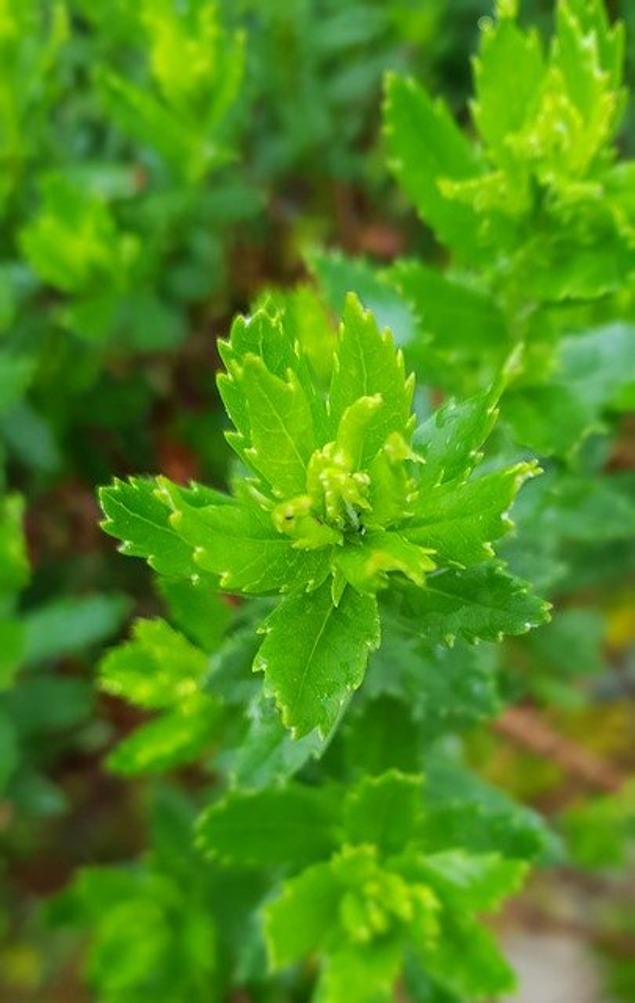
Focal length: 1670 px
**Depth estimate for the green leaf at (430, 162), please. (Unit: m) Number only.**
0.398

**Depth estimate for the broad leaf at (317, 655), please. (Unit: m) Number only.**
0.323

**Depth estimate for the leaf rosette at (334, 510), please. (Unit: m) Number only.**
0.325

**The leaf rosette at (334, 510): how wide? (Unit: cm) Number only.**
7.2

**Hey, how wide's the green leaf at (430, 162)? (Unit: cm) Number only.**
1.9

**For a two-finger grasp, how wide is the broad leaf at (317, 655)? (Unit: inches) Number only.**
0.8

